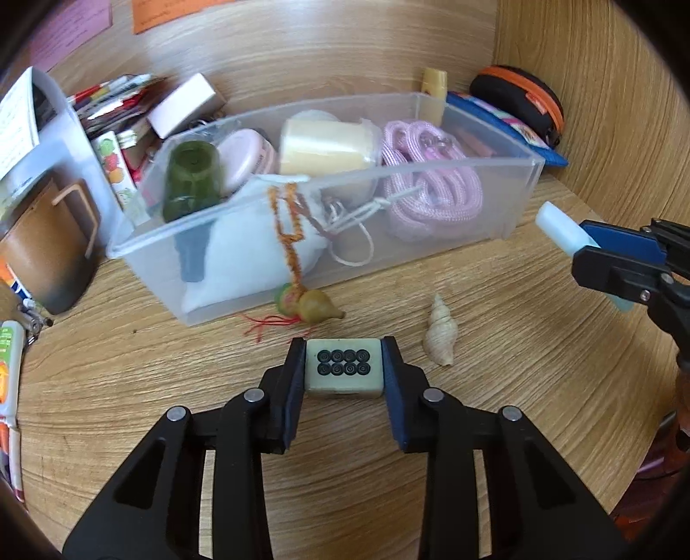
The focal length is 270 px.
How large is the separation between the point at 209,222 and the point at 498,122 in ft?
1.082

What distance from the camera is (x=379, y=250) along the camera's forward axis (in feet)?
0.504

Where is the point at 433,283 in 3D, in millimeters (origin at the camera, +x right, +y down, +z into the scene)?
(57, 3, 166)

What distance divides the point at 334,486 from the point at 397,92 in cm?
44.1

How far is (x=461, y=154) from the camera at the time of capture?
0.191m

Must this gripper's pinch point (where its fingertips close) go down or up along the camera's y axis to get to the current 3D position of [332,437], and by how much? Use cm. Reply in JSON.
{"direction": "down", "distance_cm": 3.9}

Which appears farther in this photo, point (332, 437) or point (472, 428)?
point (332, 437)

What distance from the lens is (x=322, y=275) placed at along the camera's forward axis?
6.06 inches

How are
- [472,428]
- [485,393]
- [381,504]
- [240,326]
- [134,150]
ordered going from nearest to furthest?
[472,428] → [381,504] → [485,393] → [240,326] → [134,150]

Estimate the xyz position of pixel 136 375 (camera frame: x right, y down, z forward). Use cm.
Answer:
(-13.1, 6.1, 12.0)

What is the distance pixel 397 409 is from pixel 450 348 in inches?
2.41

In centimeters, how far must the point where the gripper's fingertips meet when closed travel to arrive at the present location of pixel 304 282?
4.6

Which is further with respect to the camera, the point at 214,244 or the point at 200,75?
the point at 200,75

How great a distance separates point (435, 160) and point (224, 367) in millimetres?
154

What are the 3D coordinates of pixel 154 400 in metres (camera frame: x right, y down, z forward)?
(-0.110, 0.070, 0.112)

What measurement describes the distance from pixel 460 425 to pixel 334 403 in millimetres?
71

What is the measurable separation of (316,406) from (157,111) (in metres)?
0.294

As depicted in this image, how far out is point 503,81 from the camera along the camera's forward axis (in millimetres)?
240

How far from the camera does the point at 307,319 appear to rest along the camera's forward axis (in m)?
0.131

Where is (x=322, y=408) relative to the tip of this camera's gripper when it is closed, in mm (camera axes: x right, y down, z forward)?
(-11, 28, -13)

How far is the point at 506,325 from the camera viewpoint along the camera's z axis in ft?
0.469

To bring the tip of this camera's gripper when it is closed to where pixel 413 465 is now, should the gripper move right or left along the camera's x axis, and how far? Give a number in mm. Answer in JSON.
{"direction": "right", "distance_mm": 32}

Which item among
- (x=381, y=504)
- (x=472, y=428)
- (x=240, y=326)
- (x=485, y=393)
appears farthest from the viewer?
(x=240, y=326)

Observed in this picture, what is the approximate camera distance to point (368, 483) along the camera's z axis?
93 mm

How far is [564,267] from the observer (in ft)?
0.568

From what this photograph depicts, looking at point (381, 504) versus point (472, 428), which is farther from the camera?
point (381, 504)

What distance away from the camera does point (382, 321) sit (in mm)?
148
